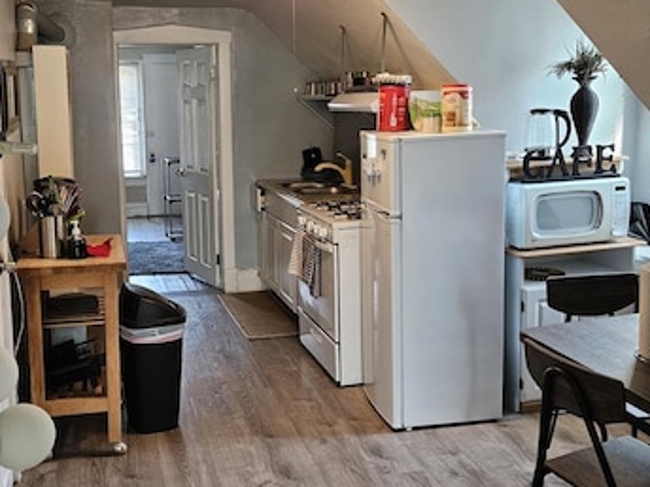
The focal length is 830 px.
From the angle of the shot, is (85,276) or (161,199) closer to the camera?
(85,276)

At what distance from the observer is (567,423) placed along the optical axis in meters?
3.96

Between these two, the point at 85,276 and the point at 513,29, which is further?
the point at 513,29

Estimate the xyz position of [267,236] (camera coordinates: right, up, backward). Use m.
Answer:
(-0.44, 0.05, -6.21)

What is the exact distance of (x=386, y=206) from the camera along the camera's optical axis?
3.78 m

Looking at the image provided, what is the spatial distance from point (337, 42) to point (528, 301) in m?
2.28

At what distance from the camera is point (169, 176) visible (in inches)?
378

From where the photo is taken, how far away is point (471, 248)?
12.6 feet

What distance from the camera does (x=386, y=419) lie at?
3.96 metres

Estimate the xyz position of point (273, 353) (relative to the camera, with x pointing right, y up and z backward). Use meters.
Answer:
(-0.31, -0.66, -4.98)

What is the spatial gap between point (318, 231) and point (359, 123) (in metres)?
1.70

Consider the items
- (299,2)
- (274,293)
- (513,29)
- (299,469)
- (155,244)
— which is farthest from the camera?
(155,244)

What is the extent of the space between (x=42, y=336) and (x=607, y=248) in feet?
8.72

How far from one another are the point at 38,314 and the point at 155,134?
20.8 ft

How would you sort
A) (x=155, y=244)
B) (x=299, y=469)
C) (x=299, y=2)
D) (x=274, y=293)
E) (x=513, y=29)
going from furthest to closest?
(x=155, y=244), (x=274, y=293), (x=299, y=2), (x=513, y=29), (x=299, y=469)

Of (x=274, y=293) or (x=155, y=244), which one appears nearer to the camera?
(x=274, y=293)

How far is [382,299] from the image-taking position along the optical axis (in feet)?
12.9

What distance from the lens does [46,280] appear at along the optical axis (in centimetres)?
344

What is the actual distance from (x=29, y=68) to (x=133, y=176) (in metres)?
5.57

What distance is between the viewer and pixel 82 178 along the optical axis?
18.6 feet

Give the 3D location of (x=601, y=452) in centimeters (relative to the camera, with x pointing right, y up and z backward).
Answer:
(75, -56, -230)

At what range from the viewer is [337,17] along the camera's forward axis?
497cm

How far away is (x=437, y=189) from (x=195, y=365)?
1870 millimetres
